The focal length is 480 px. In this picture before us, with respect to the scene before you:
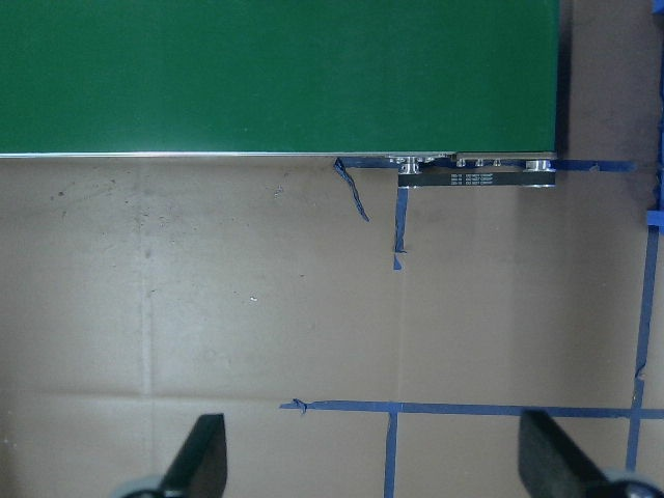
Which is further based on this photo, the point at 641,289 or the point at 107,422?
the point at 107,422

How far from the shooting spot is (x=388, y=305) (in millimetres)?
468

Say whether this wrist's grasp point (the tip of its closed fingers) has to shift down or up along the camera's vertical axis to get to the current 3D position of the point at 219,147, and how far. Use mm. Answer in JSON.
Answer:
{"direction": "up", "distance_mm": 139}

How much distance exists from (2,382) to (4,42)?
1.077 ft

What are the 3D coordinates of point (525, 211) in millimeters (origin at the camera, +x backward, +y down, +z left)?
(-454, -36, -180)

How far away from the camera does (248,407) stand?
484 millimetres

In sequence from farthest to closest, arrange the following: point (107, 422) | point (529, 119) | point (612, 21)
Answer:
point (107, 422)
point (612, 21)
point (529, 119)

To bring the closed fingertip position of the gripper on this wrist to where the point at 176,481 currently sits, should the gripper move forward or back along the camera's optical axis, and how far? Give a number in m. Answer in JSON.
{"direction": "back", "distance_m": 0.050}

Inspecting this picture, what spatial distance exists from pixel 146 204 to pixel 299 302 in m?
0.175

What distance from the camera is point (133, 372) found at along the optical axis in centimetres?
48.4

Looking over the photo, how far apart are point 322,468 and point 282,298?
17.9 centimetres

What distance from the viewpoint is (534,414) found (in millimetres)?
138

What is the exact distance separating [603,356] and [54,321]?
54.1 centimetres

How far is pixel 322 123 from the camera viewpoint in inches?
15.09

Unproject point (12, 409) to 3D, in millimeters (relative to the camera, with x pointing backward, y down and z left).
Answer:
(-492, 164, 329)

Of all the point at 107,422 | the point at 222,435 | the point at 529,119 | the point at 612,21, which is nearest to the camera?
the point at 222,435

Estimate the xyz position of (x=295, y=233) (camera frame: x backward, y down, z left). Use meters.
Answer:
(-0.464, -0.015, 0.037)

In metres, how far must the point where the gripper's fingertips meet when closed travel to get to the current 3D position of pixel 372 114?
0.276

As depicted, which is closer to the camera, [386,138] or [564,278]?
[386,138]

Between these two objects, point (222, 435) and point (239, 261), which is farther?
point (239, 261)

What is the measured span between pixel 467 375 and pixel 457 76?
0.911 feet

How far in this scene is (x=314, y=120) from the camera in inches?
15.09

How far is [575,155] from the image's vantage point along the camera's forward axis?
447 mm

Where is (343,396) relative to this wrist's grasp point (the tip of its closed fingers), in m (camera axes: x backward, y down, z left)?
(-0.319, 0.089, 0.002)

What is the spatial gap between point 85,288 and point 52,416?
14.0cm

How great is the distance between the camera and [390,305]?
0.468m

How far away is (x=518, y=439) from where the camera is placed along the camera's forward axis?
0.478 meters
